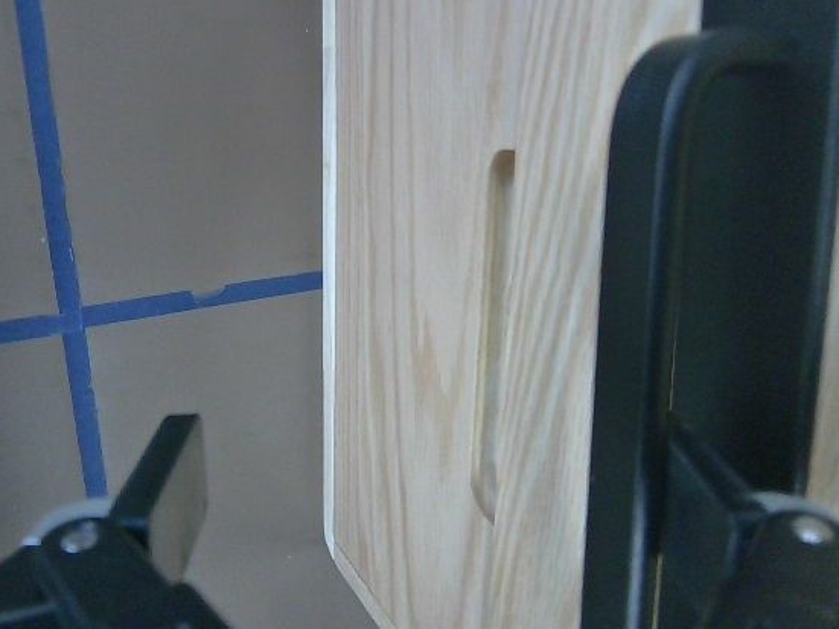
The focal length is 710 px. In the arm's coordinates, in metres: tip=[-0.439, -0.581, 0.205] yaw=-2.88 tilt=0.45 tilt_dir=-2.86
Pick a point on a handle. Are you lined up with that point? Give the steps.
Handle: at (640, 280)
Going straight down, the gripper lands at: (212, 269)
Gap right in the picture: about 0.024 m
Gap up in the picture: about 0.040 m
Picture right, in the arm's axes = (cos(yaw), sin(yaw)) = (cos(-2.88), sin(-2.88)) = (-0.966, -0.259)
Picture up, in the arm's axes = (-sin(yaw), cos(yaw)) = (0.259, -0.966)
Move = gap right * picture right + gap up * picture up = 0.024 * (-0.966, -0.259) + 0.040 * (0.259, -0.966) = (-0.013, -0.045) m
Target = tip + move = (-0.439, -0.581) + (-0.013, -0.045) = (-0.452, -0.626) m
Distance to move = sqrt((-0.013)^2 + (-0.045)^2) = 0.047 m
Lined up (within 0.02 m)? 0.047 >= 0.02, so no
